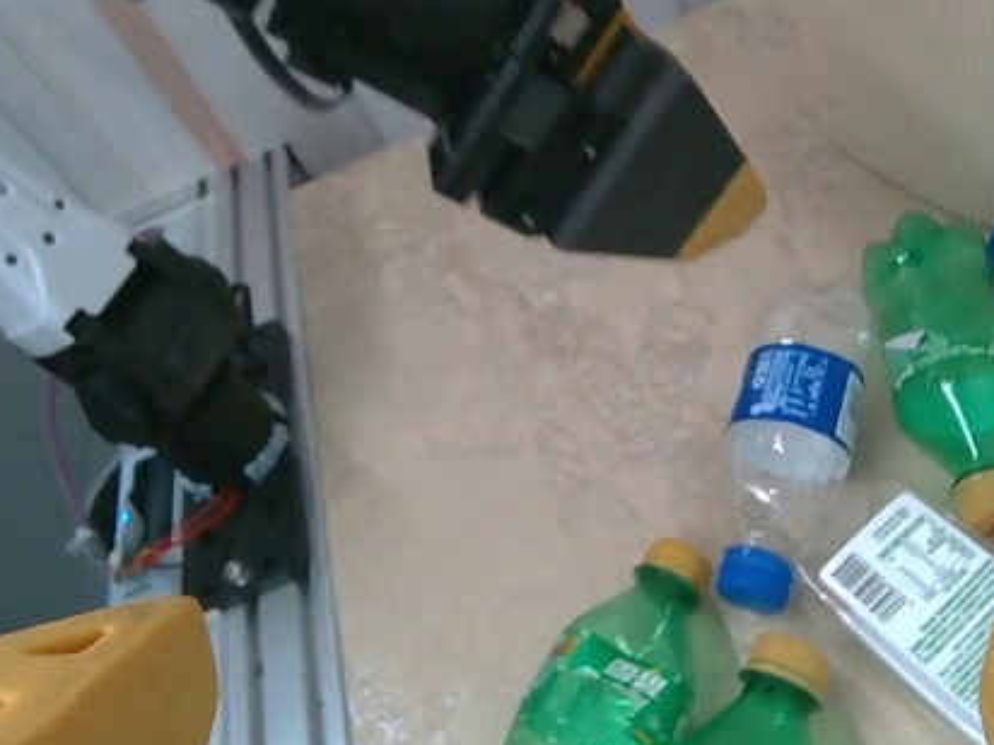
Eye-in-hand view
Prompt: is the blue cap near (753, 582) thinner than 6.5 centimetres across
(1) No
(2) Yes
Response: 2

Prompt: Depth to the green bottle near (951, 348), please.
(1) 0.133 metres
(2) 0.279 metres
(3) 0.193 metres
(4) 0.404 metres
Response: 4

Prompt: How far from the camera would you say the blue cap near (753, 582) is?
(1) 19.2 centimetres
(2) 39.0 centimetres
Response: 2

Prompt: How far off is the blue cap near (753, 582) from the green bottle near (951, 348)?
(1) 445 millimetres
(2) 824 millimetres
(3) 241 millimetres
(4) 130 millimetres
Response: 4

